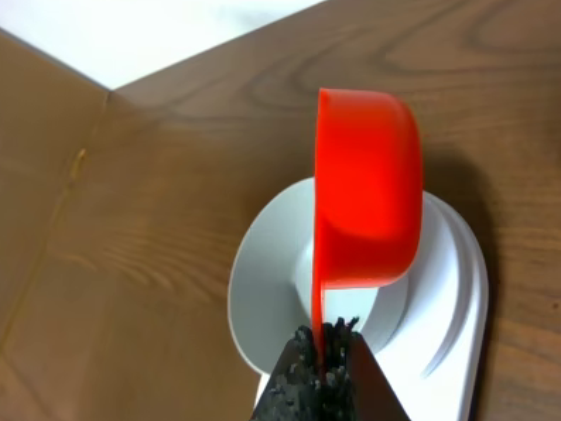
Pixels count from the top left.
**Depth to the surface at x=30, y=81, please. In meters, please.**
The surface at x=30, y=81 lies at roughly 0.901 meters from the camera.

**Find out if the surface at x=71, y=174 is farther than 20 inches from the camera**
Yes.

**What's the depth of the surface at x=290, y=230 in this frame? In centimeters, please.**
The camera sees the surface at x=290, y=230 at a depth of 31.7 centimeters.

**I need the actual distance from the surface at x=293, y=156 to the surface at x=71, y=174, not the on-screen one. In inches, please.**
Straight-line distance, the surface at x=293, y=156 to the surface at x=71, y=174: 25.9 inches.

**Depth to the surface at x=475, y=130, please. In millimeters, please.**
In camera coordinates, the surface at x=475, y=130 has a depth of 313 millimeters.

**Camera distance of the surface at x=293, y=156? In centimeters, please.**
From the lens, the surface at x=293, y=156 is about 45.4 centimeters away.

